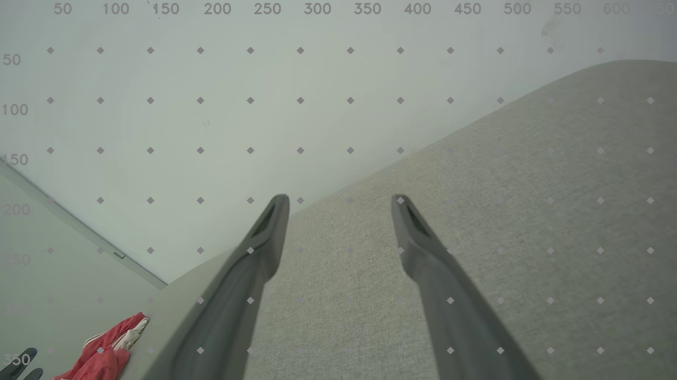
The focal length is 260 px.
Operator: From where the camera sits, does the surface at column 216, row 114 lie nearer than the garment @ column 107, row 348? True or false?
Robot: false
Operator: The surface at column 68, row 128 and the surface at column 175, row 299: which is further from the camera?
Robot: surface at column 68, row 128
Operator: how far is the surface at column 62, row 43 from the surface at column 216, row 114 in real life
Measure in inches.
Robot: 15.6
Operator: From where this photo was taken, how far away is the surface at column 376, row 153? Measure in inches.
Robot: 25.7
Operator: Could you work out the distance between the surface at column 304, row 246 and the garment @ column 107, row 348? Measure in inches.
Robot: 15.9
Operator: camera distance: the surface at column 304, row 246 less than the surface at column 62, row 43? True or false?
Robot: true
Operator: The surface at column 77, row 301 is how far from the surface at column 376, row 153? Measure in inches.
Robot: 40.0
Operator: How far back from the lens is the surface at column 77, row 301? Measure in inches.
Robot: 29.9
